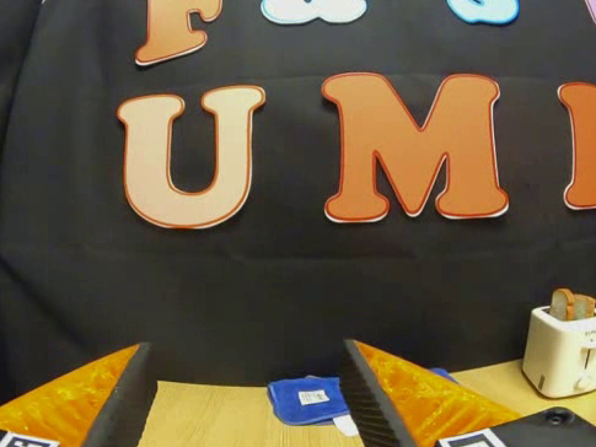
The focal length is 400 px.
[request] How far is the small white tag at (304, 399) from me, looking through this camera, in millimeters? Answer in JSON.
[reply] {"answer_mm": 669}
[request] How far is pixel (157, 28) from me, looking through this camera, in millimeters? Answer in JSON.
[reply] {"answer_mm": 807}
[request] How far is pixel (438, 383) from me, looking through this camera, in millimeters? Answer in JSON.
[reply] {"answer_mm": 118}
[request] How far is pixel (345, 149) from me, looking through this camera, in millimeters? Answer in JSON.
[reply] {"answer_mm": 696}
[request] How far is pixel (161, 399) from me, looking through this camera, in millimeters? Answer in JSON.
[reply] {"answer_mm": 642}
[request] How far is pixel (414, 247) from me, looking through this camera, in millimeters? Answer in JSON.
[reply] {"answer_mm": 689}
